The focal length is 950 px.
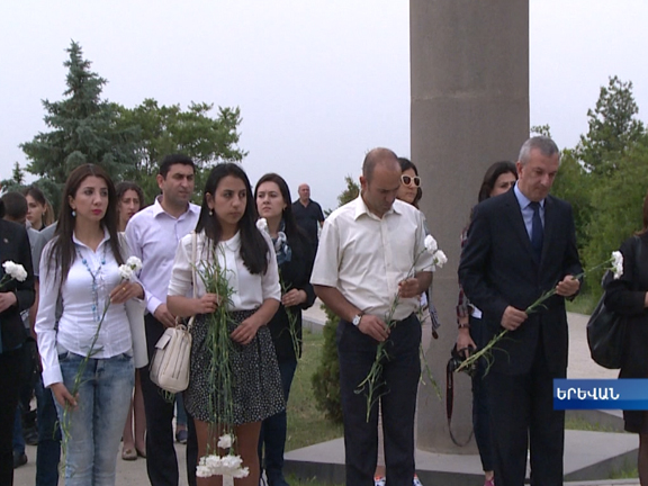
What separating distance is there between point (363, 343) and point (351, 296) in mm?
265

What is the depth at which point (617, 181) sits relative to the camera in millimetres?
19322

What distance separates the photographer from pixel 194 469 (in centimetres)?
584

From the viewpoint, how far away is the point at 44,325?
494 cm

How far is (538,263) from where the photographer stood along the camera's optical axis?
509 cm

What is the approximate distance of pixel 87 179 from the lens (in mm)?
5160

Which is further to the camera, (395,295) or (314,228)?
(314,228)

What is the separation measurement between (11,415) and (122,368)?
0.89 m

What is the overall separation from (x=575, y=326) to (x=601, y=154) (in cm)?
4575

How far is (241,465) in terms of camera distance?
507 cm

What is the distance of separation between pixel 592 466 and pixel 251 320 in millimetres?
2963

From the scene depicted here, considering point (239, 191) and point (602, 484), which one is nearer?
point (239, 191)

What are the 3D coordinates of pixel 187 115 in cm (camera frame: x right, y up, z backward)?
(-818, 765, -5747)

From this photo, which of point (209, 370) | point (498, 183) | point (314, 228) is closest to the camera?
point (209, 370)

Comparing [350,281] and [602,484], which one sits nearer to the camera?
[350,281]

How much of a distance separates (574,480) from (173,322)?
116 inches

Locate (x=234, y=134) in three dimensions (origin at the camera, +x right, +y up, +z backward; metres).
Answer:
(-5.53, 6.72, -59.29)

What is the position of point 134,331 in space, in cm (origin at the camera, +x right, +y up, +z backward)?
(-102, -48, -517)

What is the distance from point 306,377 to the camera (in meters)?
11.9

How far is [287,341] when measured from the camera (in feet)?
20.3

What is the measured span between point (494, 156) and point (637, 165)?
12667 millimetres

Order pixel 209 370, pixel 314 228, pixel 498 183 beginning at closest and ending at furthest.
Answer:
pixel 209 370 → pixel 498 183 → pixel 314 228

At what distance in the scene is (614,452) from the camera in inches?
270
